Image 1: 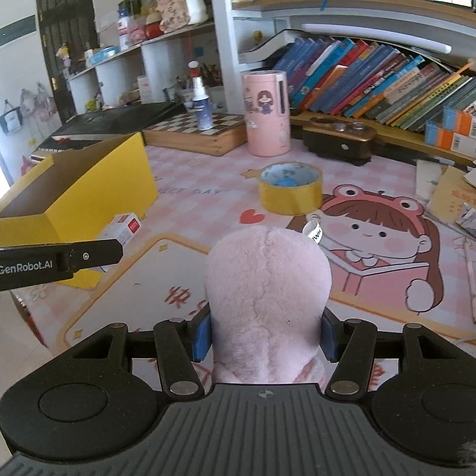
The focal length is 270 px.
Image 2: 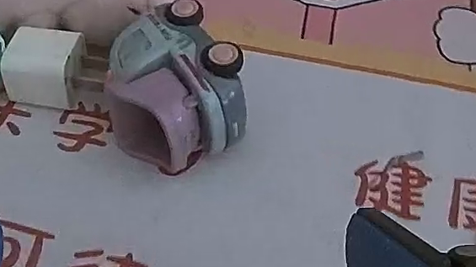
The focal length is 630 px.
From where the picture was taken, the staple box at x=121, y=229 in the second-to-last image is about 199 millimetres away.
